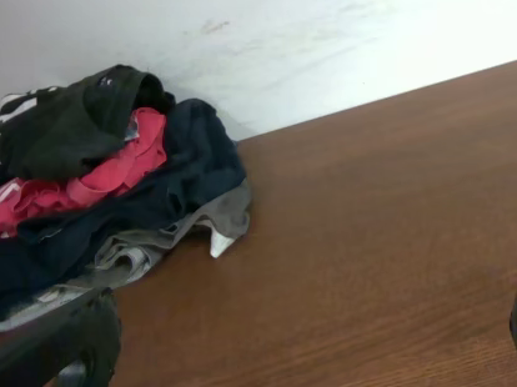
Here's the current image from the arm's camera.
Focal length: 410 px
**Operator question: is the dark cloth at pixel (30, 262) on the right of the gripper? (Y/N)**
N

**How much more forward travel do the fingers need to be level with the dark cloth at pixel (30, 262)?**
0.228 m

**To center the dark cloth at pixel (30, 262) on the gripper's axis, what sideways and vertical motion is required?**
0.272 m to the left; 0.180 m down

